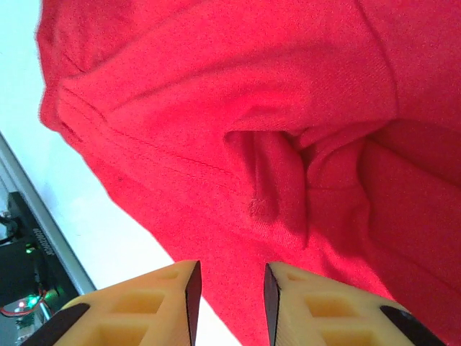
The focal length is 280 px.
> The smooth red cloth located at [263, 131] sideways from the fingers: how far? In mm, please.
Just about 11 millimeters to the right.
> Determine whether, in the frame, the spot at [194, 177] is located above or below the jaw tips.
In the frame, the spot at [194, 177] is above the jaw tips.
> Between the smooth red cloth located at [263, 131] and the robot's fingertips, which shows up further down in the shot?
The robot's fingertips are further down in the shot.
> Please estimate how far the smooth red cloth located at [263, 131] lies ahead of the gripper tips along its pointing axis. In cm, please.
3 centimeters from the fingertips.
